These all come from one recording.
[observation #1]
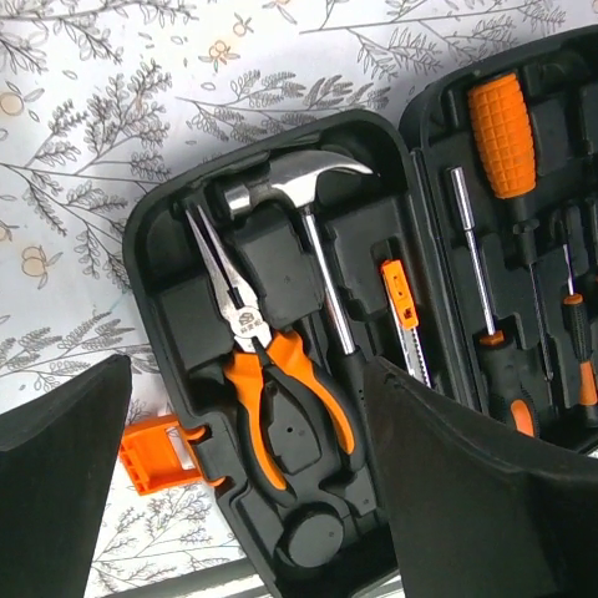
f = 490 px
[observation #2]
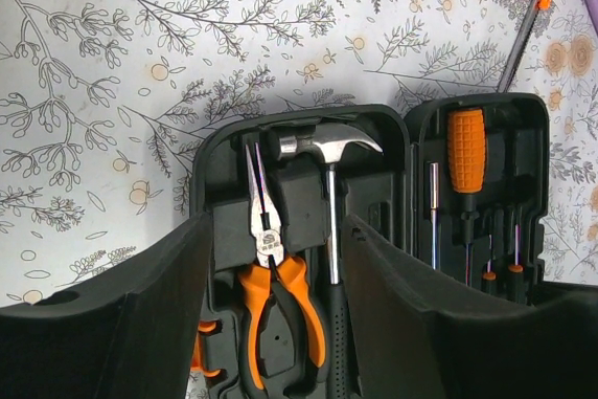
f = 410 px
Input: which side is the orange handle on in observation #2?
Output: Right.
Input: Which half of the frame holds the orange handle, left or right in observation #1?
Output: Right.
